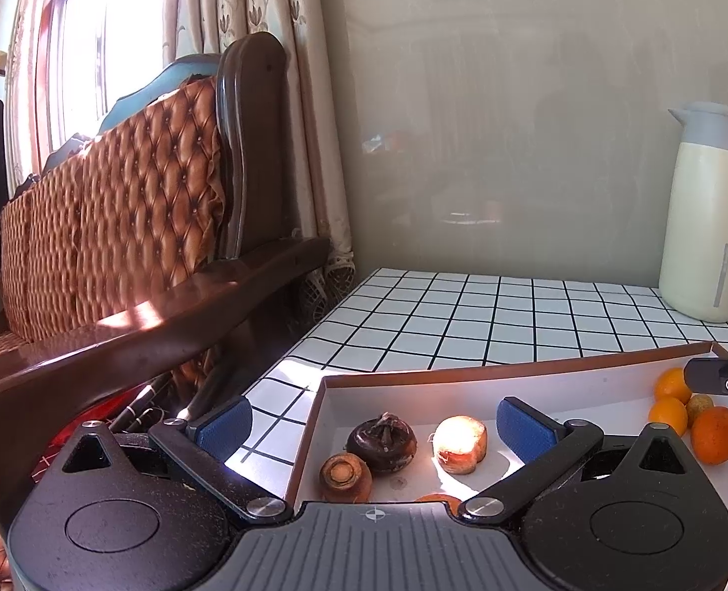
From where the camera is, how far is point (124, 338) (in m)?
0.261

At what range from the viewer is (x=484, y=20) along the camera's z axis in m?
0.419

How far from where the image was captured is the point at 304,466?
18.1 cm

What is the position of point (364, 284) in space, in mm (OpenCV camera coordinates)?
(1, -15, 539)

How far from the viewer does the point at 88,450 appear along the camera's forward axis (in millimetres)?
71

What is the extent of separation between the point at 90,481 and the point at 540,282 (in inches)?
20.92

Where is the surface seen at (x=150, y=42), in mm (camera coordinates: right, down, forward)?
(-633, -753, 775)

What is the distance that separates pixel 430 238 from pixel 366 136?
0.642 ft

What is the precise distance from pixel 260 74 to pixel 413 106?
23.3 cm

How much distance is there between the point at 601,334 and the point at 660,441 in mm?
326

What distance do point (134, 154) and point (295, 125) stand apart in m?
0.290

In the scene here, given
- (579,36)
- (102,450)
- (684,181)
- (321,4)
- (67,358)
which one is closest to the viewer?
(102,450)

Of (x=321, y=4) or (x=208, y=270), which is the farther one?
(x=321, y=4)

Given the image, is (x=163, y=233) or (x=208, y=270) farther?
(x=163, y=233)

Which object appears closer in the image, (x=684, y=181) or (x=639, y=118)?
(x=684, y=181)

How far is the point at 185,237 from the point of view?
1.567 ft

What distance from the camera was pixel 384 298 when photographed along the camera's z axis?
48.8cm

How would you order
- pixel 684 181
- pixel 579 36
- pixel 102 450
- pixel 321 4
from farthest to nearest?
pixel 321 4 > pixel 579 36 > pixel 684 181 > pixel 102 450

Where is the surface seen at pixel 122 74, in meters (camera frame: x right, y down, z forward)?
(-0.795, -0.733, 0.873)

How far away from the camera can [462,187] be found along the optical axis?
535 mm

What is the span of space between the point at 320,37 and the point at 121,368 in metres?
0.542

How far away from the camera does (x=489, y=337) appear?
0.367 m

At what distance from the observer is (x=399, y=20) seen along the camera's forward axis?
0.465 meters
